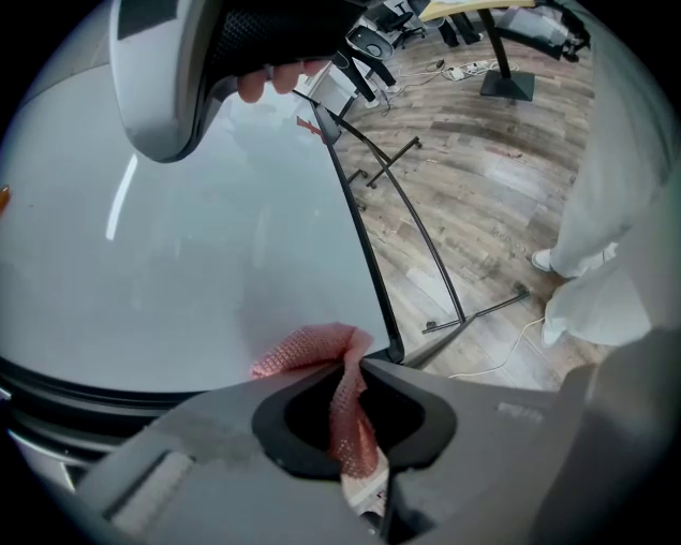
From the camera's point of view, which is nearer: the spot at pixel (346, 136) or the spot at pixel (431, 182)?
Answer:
spot at pixel (431, 182)
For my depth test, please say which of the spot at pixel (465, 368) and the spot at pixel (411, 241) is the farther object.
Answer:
spot at pixel (411, 241)
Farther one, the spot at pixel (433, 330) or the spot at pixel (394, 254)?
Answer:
spot at pixel (394, 254)
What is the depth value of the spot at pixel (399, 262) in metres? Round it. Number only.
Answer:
0.99
